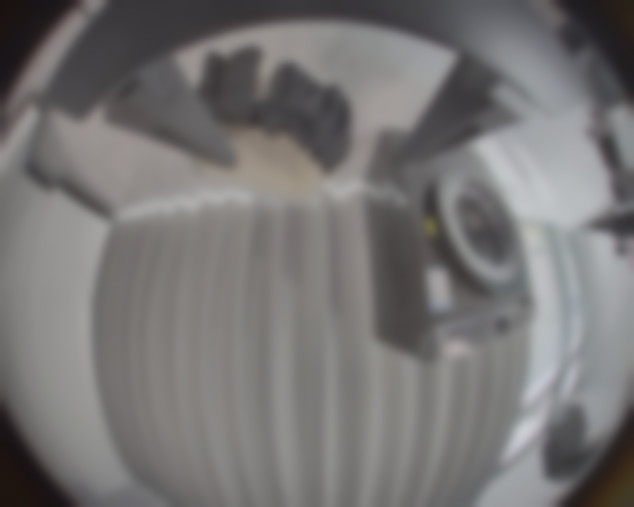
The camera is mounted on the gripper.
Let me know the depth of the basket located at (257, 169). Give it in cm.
Approximately 51.9 centimeters
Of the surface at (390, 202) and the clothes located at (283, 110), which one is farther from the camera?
The surface at (390, 202)
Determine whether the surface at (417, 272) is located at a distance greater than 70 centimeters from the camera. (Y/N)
N
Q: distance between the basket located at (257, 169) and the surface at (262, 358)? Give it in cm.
Approximately 82.2 centimeters
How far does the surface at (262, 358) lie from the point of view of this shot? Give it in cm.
Approximately 73.6 centimeters
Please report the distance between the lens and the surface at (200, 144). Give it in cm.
Approximately 6.6 centimeters
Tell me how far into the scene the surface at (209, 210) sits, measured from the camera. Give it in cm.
Approximately 98.7 centimeters
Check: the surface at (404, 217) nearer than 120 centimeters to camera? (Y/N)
Y
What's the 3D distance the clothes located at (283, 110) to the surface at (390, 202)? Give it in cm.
Approximately 45.9 centimeters
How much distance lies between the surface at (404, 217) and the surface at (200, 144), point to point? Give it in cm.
Approximately 53.1 centimeters
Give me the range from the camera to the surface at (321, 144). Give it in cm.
Approximately 33.4 centimeters
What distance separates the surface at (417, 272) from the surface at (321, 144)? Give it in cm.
Approximately 39.6 centimeters
